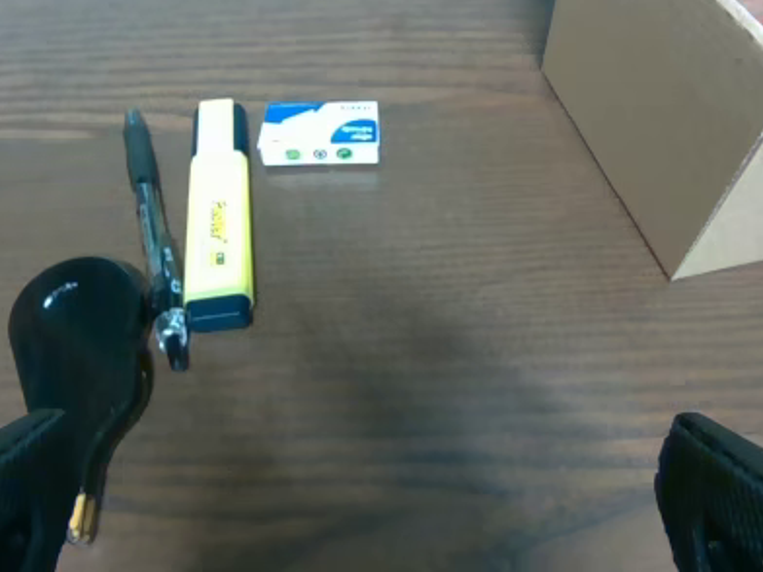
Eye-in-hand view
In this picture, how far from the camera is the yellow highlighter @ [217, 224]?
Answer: 0.249 m
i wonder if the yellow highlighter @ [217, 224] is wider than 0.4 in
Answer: Yes
